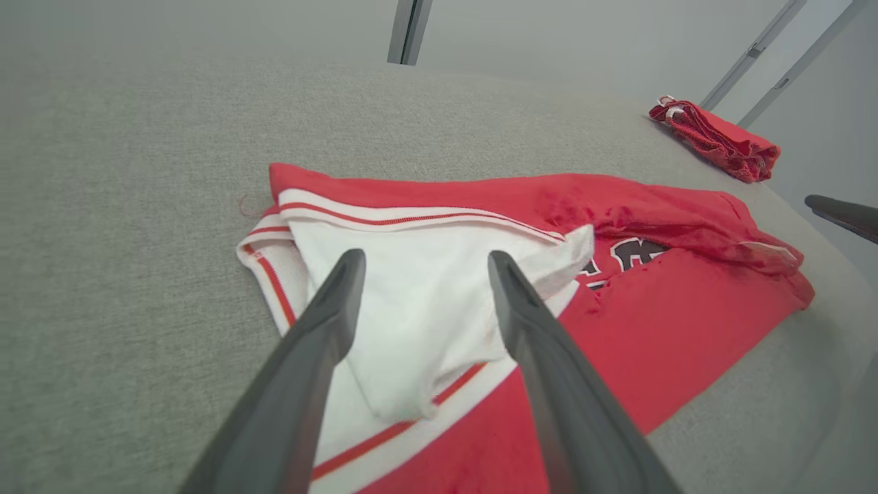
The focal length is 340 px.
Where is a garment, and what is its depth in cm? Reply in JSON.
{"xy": [732, 148], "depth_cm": 42.9}
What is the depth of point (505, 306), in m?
0.085
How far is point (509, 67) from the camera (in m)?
0.798
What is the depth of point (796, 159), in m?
0.960
